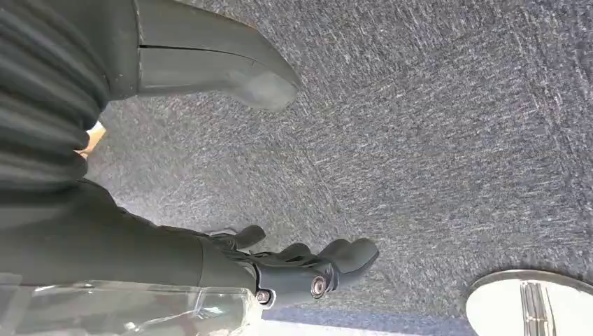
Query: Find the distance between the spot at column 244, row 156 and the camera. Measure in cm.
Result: 106.7
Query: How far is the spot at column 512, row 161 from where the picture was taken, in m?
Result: 0.630
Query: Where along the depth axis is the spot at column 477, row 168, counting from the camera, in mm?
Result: 677
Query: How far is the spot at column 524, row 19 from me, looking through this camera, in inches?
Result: 20.1
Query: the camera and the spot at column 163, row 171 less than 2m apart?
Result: Yes
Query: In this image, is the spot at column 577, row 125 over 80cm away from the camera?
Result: No
